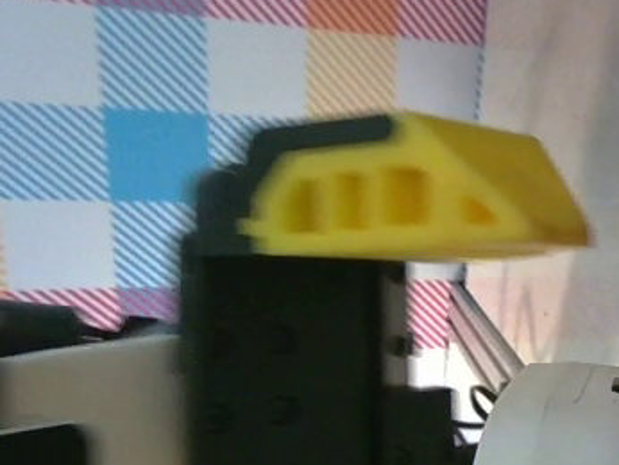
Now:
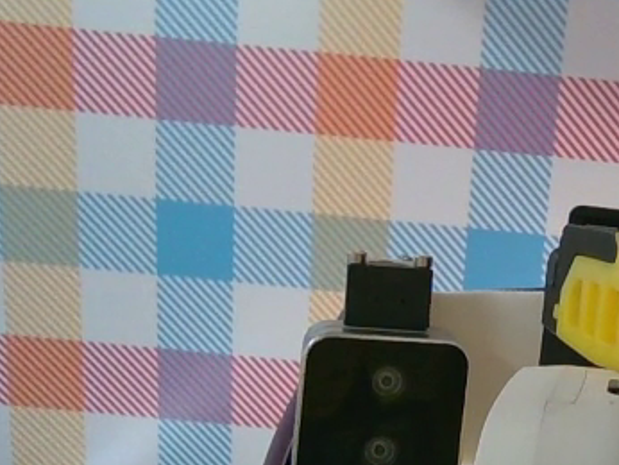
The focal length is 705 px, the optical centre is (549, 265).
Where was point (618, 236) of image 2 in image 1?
moved
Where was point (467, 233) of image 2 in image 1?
[103, 114]
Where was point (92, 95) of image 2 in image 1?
out of view
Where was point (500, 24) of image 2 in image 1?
out of view
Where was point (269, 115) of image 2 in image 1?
out of view
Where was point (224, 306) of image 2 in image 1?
out of view
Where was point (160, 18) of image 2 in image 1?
out of view
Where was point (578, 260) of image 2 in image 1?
moved
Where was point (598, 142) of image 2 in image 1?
out of view
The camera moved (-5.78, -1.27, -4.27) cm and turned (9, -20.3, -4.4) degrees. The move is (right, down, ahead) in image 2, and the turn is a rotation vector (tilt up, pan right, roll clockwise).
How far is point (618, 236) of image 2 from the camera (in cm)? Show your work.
Same point in image 1: it moved, so can't triangulate
Depth ~ 12.9 cm
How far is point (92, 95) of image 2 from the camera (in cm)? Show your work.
Same point in image 1: out of view, so can't triangulate
Depth ~ 76.8 cm
